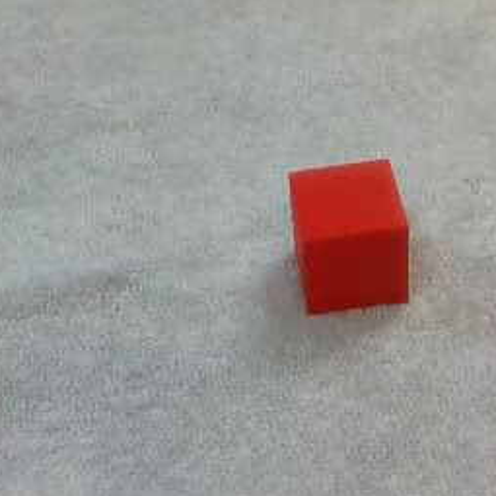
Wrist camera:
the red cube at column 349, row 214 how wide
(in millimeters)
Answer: It's about 40 mm across.
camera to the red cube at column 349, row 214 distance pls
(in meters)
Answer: The camera is 0.432 m from the red cube at column 349, row 214.
